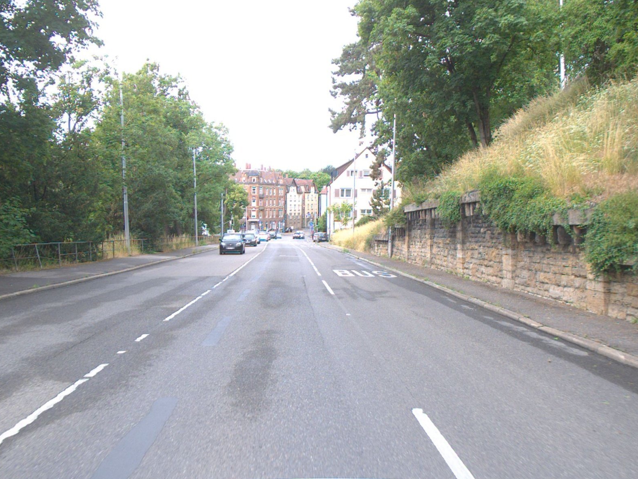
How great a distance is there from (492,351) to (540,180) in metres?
8.20

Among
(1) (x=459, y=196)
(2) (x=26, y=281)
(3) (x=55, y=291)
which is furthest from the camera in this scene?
(1) (x=459, y=196)

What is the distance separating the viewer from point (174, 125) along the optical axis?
53.1m

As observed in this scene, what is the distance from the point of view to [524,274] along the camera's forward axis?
16.7m

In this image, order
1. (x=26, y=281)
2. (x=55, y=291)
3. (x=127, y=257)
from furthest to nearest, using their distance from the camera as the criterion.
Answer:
(x=127, y=257), (x=26, y=281), (x=55, y=291)

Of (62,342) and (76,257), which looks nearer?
(62,342)

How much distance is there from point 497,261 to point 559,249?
4.48m

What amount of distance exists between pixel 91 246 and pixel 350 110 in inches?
1032

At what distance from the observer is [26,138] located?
810 inches

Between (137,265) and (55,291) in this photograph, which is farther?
(137,265)

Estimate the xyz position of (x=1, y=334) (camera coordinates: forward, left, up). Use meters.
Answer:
(9.67, 4.73, -1.35)

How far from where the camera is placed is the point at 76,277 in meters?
20.4

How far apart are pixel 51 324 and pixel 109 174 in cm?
2079

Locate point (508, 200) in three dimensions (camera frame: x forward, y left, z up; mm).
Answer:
(16894, -4852, 946)

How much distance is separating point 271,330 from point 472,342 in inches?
119

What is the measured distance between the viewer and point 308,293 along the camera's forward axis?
16662 millimetres

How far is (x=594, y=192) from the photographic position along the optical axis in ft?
43.5

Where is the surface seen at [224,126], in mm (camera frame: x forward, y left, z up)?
(78573, 11407, 12916)

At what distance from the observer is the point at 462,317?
495 inches

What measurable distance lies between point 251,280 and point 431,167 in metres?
19.5

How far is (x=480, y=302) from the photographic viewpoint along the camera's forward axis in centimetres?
1516

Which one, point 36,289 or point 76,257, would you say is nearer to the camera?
point 36,289

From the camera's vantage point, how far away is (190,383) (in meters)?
6.61
